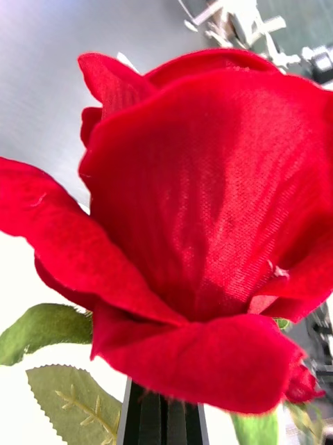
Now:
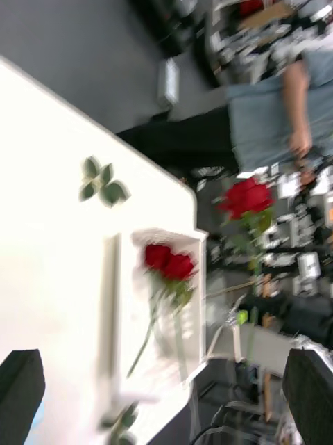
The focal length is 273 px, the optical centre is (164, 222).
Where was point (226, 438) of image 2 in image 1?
out of view
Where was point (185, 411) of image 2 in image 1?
out of view
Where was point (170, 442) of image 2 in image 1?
out of view
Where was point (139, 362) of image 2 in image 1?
out of view
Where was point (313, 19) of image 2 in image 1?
out of view
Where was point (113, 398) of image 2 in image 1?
out of view
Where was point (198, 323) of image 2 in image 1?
out of view
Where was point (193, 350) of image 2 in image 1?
out of view
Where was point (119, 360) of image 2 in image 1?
out of view
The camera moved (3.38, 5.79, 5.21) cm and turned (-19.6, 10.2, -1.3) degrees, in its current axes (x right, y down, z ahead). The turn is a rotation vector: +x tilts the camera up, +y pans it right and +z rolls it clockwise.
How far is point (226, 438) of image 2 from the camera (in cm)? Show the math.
In image 1: out of view, so can't triangulate
Estimated depth: about 297.6 cm
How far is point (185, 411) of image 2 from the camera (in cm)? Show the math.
In image 1: out of view, so can't triangulate
Estimated depth: about 244.2 cm
